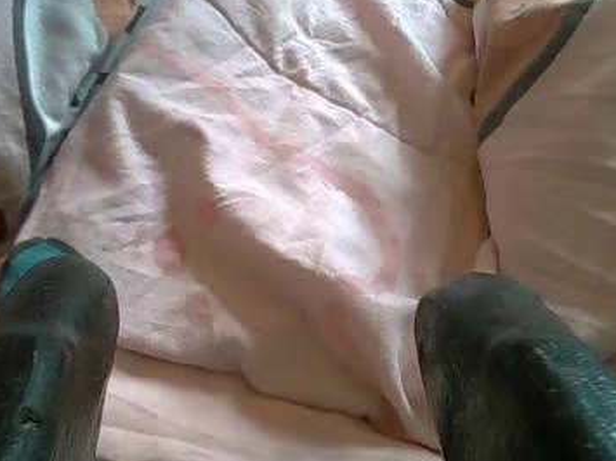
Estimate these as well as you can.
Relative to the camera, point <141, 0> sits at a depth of 32.8 cm.
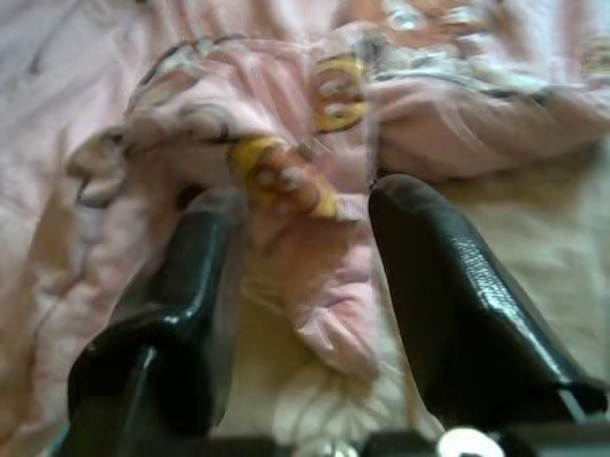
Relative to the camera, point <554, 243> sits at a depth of 34.8 cm.
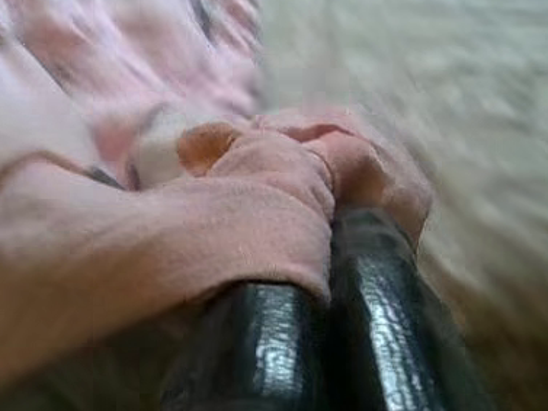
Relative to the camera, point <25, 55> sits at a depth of 43.3 cm.
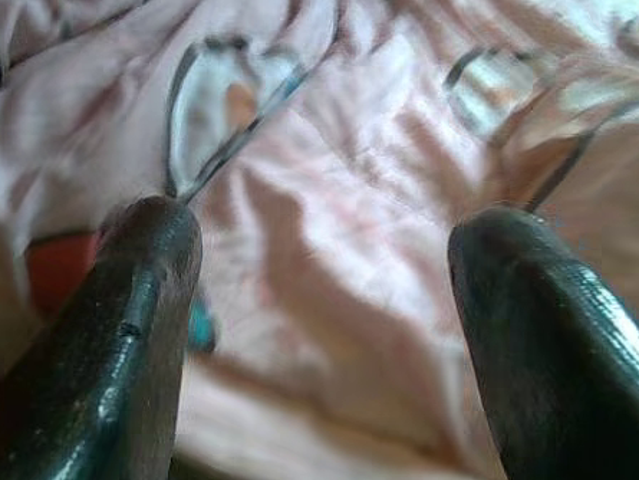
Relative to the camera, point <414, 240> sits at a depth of 35.5 cm.
